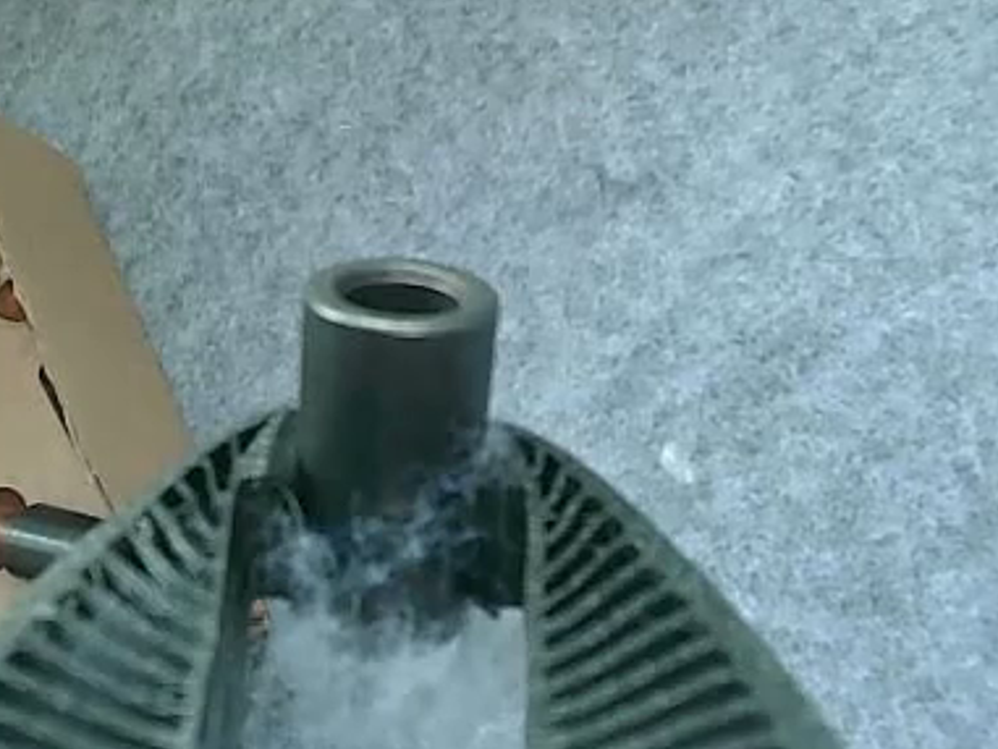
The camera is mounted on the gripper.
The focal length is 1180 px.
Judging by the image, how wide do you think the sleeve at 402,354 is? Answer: approximately 18mm
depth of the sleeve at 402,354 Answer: approximately 107mm
